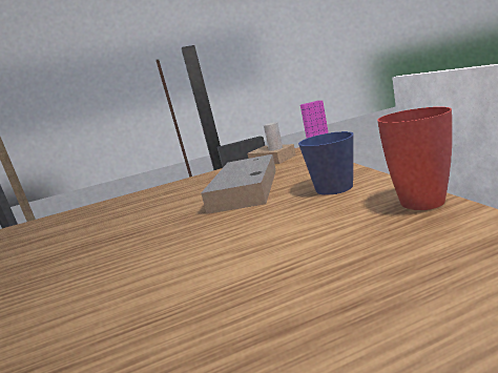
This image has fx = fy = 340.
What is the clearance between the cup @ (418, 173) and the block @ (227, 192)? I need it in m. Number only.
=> 0.19
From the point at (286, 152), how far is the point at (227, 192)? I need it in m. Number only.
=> 0.27
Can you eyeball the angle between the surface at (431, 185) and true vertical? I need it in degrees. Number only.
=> 11
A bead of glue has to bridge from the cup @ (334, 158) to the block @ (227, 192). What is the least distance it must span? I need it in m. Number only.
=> 0.07
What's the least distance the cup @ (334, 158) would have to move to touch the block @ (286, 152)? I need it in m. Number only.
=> 0.20
